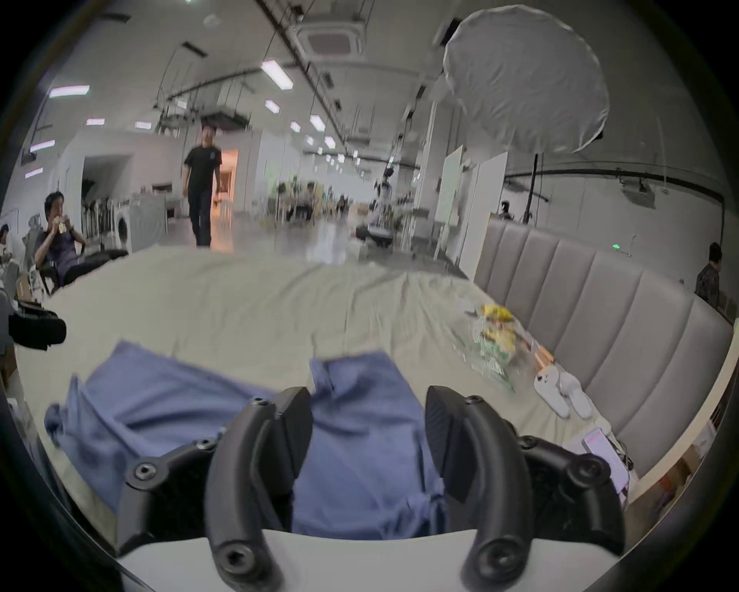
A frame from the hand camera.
I'd like the distance from the camera to point (x=522, y=133).
A. 2.4ft B. 1.2ft
=> A. 2.4ft
I'd like the distance from the camera to point (x=470, y=117).
A. 25.0ft B. 12.0ft C. 2.8ft D. 5.8ft
=> C. 2.8ft
I'd like the distance from the camera to point (x=410, y=220).
A. 72.1ft B. 32.9ft C. 6.9ft D. 15.0ft
=> D. 15.0ft
I'd like the distance from the camera to point (x=489, y=285).
A. 2.9ft B. 2.0ft
=> A. 2.9ft
